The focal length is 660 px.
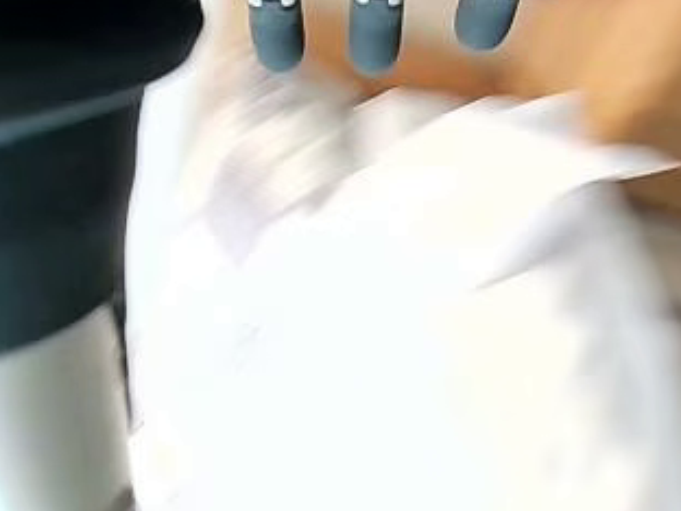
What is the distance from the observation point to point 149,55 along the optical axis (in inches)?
2.43

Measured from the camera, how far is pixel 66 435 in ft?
0.286

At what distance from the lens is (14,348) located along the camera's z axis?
72 millimetres

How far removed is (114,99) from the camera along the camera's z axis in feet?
0.200

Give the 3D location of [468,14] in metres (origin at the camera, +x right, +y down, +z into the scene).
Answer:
(0.032, -0.060, 0.162)

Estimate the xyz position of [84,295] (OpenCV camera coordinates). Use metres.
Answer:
(-0.029, 0.004, 0.074)

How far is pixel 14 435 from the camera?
0.080 meters

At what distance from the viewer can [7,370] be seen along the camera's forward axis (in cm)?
7.3

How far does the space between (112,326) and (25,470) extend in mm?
21

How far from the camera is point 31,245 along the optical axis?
0.212 ft

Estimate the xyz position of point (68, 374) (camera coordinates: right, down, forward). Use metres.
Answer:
(-0.033, 0.014, 0.080)

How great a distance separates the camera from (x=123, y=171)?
71mm

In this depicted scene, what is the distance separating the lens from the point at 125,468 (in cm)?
11.6
